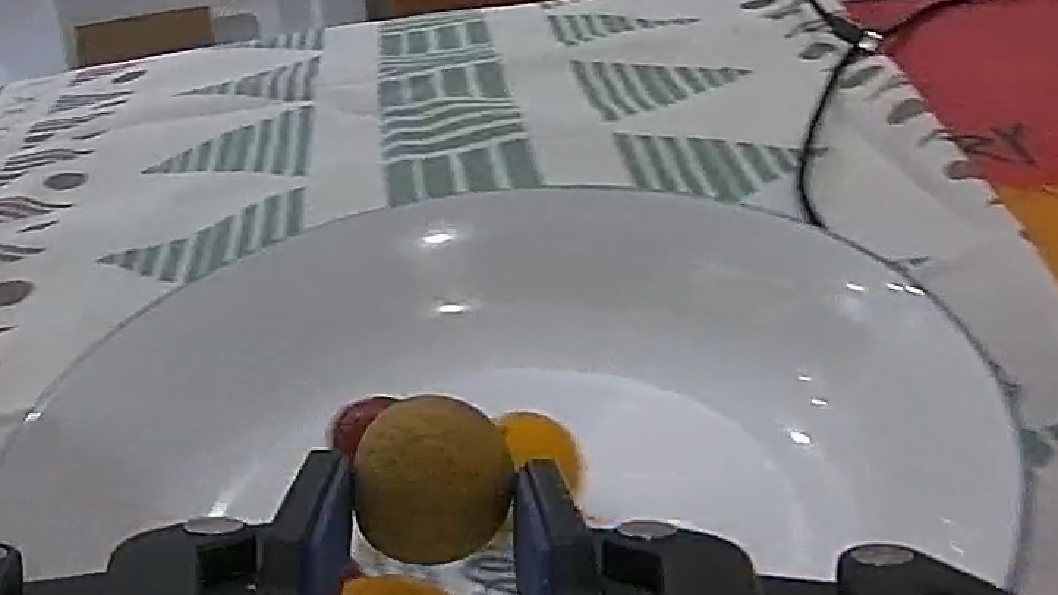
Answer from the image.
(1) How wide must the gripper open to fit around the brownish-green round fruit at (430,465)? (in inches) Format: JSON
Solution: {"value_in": 0.7}
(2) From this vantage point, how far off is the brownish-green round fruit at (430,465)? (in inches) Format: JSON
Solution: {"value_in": 5.0}
